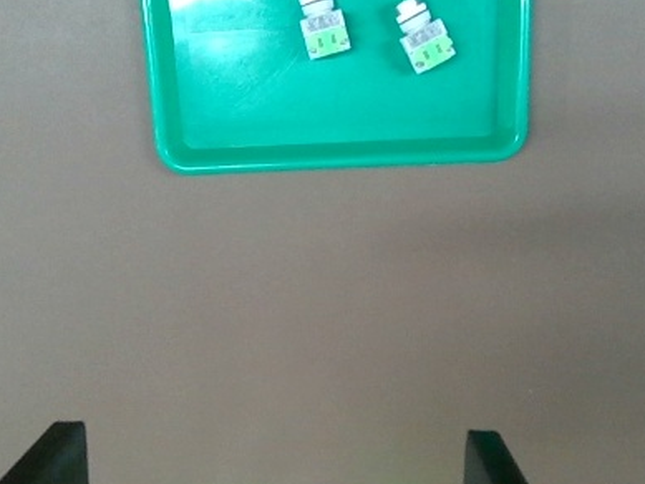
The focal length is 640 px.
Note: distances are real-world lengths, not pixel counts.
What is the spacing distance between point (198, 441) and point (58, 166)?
325 millimetres

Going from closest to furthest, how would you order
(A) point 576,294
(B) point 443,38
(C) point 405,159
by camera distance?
(B) point 443,38, (C) point 405,159, (A) point 576,294

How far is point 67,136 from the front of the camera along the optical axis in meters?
0.605

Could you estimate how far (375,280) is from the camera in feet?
2.119

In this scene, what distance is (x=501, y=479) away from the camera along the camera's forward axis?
12.8 cm

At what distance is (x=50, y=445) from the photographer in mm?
136

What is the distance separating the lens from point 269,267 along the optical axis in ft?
2.107

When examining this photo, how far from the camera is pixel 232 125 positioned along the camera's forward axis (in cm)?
60.1

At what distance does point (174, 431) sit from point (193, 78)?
374mm

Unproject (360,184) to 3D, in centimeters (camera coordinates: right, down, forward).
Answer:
(3.7, -5.5, 61.7)

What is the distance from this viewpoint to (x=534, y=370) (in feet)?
2.212

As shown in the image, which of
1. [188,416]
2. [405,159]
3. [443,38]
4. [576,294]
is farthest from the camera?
[188,416]

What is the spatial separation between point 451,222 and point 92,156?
1.157ft

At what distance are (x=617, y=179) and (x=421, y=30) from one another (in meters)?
0.242

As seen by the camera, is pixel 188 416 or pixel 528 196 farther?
pixel 188 416

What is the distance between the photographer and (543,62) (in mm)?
584

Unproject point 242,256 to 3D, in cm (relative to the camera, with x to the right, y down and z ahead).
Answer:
(-7.9, 1.4, 63.9)

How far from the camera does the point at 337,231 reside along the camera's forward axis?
2.070 ft

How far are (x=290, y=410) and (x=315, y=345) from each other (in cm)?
8.0

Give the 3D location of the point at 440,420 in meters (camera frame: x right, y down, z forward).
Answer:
(0.126, 0.190, 0.692)

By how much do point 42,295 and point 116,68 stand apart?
24.4cm

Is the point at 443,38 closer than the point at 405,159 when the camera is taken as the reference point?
Yes
